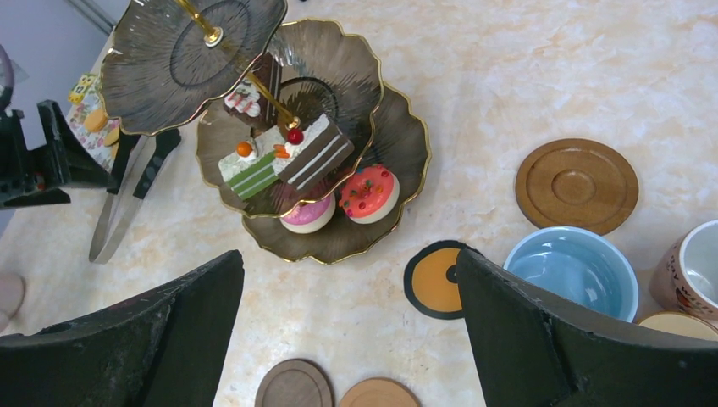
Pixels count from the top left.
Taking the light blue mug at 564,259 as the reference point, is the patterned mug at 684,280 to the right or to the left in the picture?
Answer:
right
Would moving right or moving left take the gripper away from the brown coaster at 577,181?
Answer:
left
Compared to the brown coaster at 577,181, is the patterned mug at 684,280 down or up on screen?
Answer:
down
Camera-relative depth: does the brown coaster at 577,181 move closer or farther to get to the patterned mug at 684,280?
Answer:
closer
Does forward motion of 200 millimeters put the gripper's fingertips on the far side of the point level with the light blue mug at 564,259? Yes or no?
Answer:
yes
